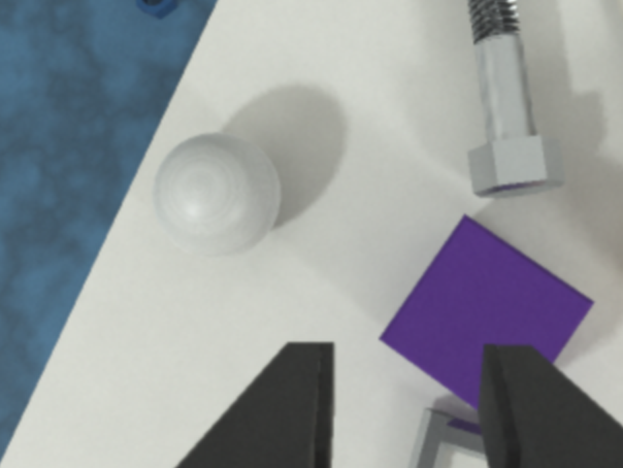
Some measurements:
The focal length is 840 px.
(1) distance camera the surface at (451, 340)
[mm]
Solution: 230
(2) Depth reading at the ball seen at (216, 195) in mm?
Solution: 247
(3) Would you say the surface at (255, 338) lies more than 530 mm from where the camera is? Yes or no?
Solution: no
(4) Report the depth value at the surface at (365, 66). [mm]
Solution: 282
